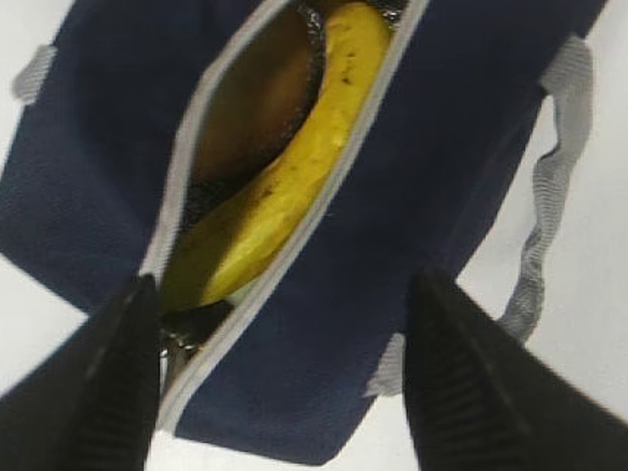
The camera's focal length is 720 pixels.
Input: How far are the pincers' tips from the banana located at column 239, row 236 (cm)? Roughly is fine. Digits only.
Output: 10
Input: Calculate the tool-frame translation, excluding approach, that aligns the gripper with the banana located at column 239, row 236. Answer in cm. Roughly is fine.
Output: left 1, down 4
